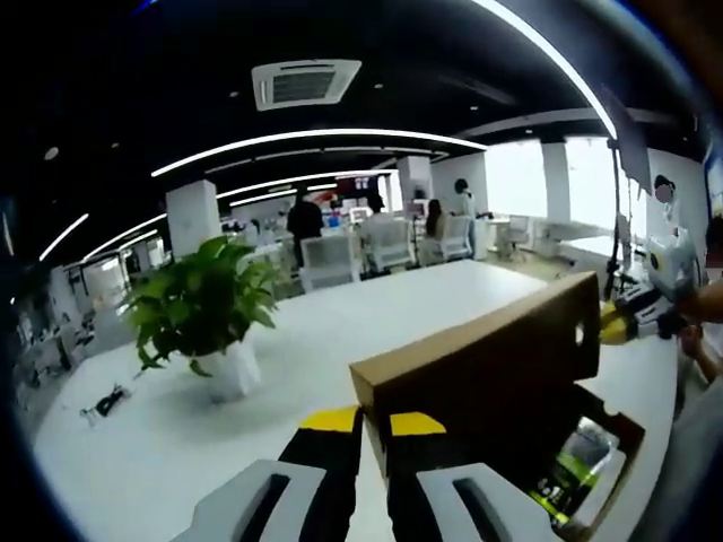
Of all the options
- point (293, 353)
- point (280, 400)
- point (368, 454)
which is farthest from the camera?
point (293, 353)

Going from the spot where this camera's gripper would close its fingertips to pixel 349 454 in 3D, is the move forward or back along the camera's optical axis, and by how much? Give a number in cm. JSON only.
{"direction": "back", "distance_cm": 5.7}

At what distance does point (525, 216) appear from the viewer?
140.56 inches

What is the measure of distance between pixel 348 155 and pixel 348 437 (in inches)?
257.38

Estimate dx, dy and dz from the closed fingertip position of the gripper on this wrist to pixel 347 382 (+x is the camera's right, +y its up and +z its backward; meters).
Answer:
(-0.052, -0.124, -0.336)

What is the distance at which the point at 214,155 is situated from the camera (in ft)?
10.684

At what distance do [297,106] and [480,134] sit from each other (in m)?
3.588

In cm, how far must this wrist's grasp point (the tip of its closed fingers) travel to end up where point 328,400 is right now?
33.6

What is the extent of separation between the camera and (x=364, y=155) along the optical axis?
559.9 cm

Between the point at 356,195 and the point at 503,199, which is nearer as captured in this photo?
the point at 356,195

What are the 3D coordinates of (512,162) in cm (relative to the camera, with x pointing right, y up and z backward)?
(289.3, 280.8, -381.4)

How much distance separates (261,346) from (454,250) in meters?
2.846

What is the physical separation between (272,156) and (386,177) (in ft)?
9.354

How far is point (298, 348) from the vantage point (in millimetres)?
599

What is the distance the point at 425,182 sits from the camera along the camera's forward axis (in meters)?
3.535

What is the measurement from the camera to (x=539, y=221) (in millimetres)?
3559

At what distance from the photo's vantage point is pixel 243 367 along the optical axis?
0.421 m

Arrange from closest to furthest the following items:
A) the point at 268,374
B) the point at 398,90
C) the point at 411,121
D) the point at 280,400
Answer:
the point at 280,400 → the point at 268,374 → the point at 398,90 → the point at 411,121

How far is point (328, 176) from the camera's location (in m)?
5.794

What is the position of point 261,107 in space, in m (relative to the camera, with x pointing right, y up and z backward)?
(-1.231, 2.054, -1.777)

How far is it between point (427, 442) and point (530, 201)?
5.206 meters

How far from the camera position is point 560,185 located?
10.008 feet

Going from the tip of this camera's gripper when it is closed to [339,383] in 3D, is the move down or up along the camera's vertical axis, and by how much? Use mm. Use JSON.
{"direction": "down", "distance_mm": 128}

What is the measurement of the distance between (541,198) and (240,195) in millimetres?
6936

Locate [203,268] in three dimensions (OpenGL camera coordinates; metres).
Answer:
(-0.293, 0.048, -0.333)

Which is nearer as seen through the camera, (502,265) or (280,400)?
(280,400)

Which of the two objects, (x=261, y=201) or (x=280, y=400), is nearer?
(x=280, y=400)
